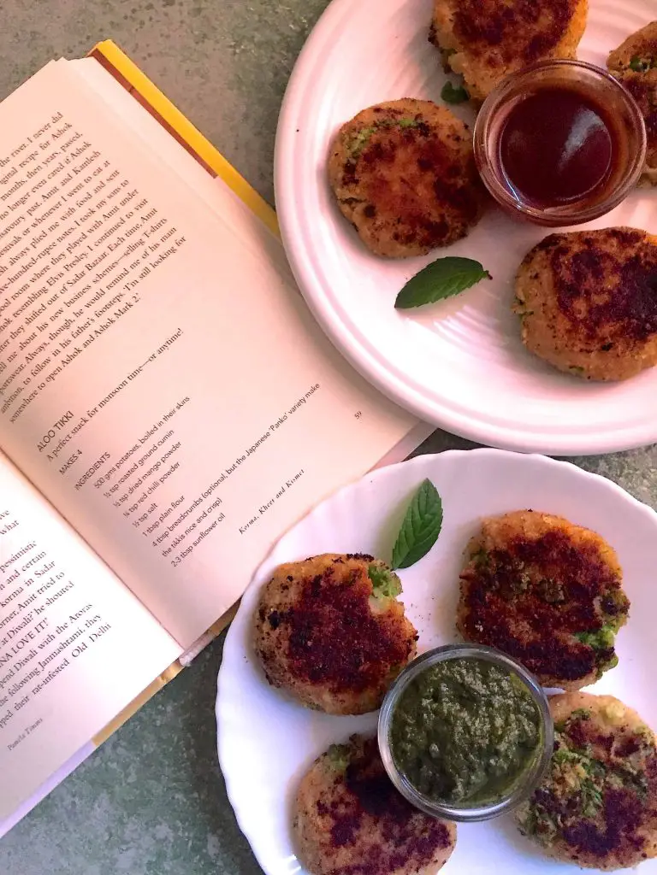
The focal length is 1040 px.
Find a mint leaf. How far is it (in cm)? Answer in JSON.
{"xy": [440, 282], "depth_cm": 40.5}
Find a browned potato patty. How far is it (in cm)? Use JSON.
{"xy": [544, 596], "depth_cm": 39.3}
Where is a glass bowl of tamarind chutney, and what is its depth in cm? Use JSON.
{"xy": [559, 143], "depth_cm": 39.8}
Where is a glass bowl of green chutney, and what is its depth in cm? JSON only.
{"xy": [466, 733], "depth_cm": 37.1}
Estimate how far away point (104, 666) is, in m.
0.405
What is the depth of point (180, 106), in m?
0.421
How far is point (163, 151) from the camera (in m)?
0.418
